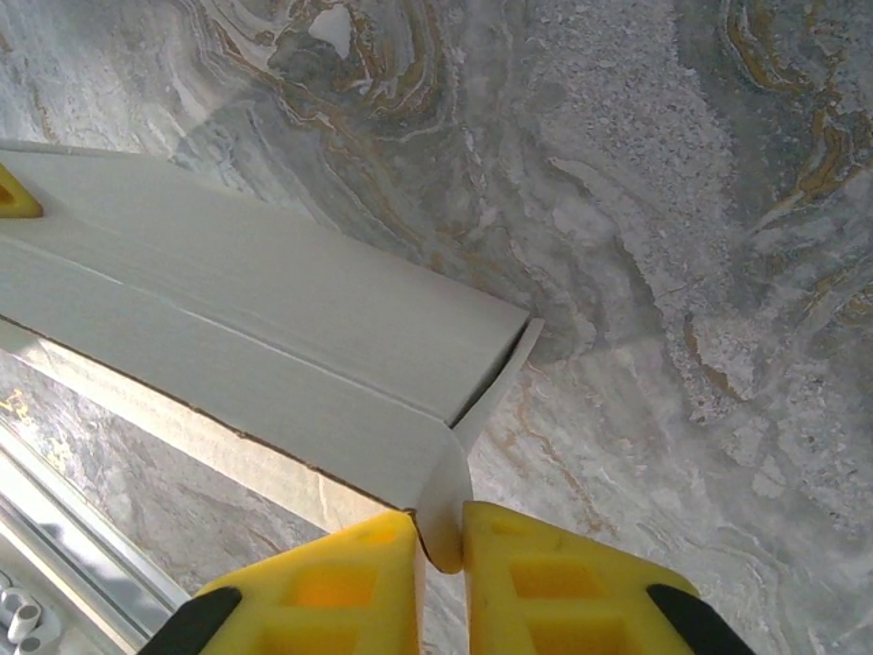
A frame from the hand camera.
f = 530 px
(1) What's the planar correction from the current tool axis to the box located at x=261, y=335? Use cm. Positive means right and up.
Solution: -3.9, 2.2
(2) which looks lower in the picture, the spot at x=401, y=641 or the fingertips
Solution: the spot at x=401, y=641
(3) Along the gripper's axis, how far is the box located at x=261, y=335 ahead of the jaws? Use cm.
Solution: 3.4
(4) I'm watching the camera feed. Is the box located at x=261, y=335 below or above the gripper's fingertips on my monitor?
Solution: above
